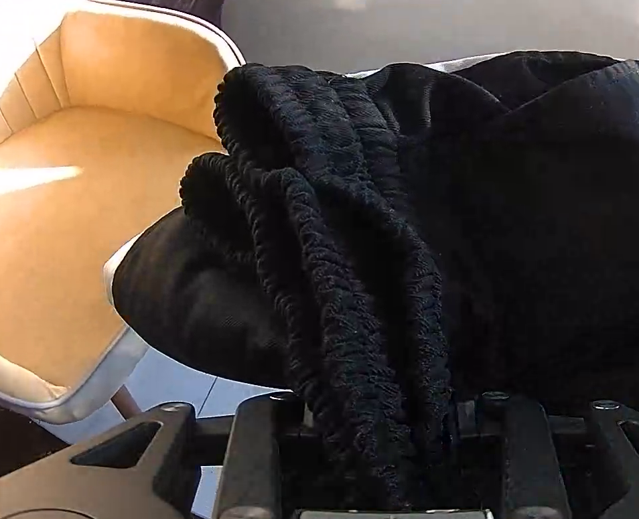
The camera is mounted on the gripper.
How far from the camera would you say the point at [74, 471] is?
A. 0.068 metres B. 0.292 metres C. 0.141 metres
A.
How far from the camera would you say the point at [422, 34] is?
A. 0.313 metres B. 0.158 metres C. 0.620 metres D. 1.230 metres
D.
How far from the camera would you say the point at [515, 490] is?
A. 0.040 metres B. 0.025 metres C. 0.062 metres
C.
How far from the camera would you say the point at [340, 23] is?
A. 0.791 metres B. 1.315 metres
B.
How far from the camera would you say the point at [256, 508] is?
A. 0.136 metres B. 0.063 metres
B.
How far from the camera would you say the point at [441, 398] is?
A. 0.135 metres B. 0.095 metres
B.
